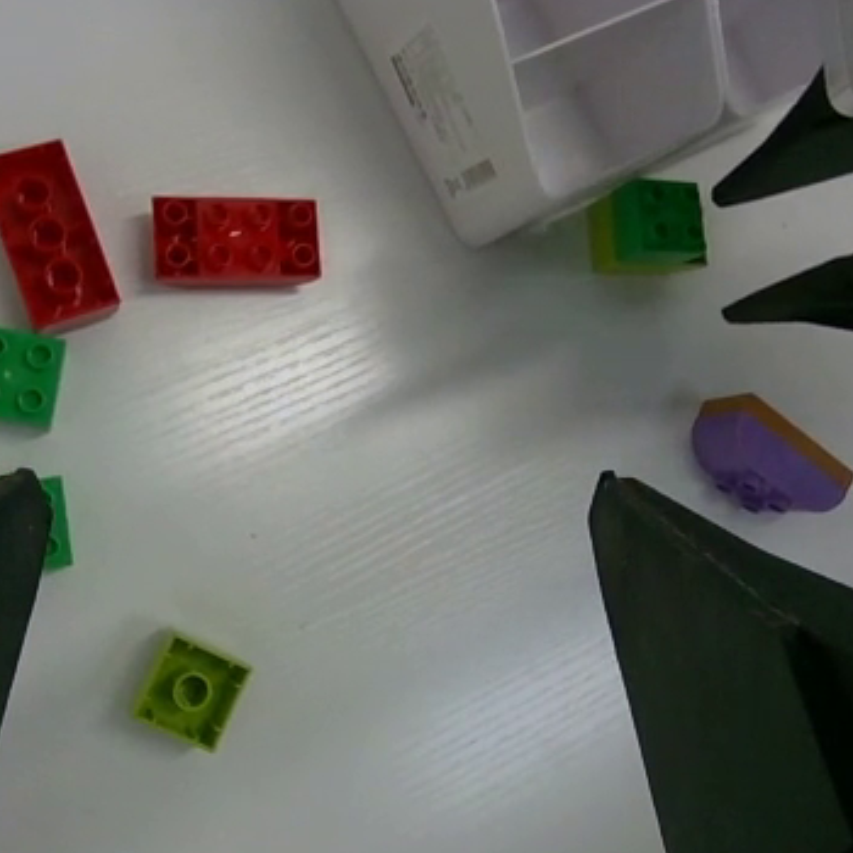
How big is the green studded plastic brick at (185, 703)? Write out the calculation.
True size ≈ 3.2 cm
Endpoints: (171, 735), (211, 648)
Size in the image = √((211 − 171)² + (735 − 648)²) = 96 px
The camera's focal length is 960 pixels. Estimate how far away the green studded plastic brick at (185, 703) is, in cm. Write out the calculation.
Depth = focal length × true size / size in the image = 960 × 3.2 / 96 = 32.0 cm
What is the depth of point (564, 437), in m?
0.41
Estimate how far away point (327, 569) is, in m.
0.37
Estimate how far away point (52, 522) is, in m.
0.33
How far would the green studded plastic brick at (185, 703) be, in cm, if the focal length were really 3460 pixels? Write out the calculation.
Depth = focal length × true size / size in the image = 3460 × 3.2 / 96 = 115.3 cm
